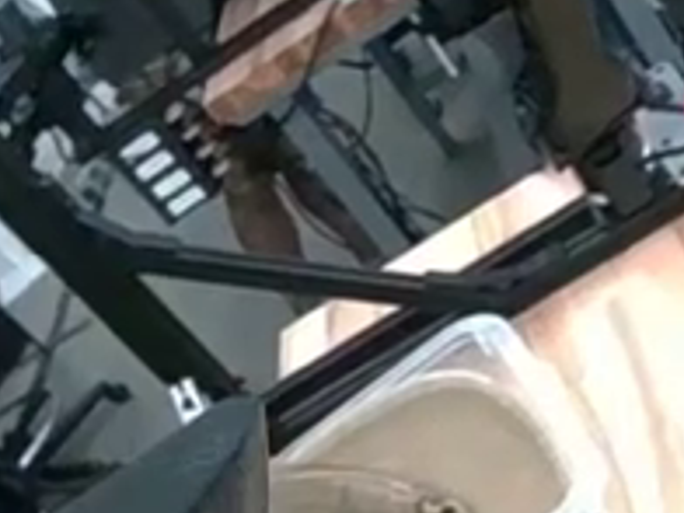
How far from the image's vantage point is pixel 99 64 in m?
2.107

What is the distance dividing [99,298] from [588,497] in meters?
0.464

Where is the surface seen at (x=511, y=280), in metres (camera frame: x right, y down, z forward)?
(0.133, 0.019, 0.874)

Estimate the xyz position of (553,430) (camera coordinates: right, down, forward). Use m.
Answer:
(0.100, 0.082, 0.528)

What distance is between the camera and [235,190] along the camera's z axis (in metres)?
2.066

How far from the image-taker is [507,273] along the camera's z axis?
2.907ft

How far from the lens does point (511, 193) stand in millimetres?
1021

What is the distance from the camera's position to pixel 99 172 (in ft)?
6.651

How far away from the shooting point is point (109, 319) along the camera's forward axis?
852 millimetres

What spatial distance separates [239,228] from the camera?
207.6 cm

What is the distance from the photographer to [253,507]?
98mm

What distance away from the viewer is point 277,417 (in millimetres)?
958

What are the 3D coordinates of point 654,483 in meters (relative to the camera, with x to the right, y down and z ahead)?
(0.186, 0.134, 0.659)
